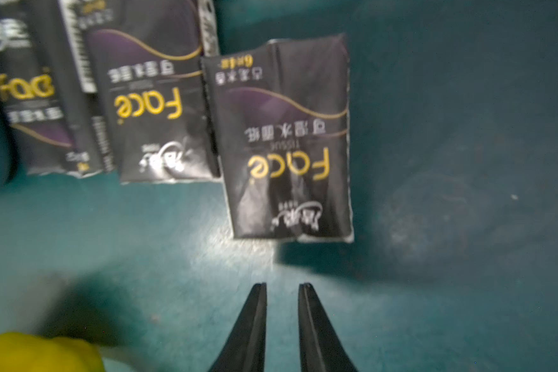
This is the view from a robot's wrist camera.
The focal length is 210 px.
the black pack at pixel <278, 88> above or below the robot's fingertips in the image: above
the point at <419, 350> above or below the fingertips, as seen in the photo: below
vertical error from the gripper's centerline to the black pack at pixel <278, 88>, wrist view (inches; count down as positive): -3
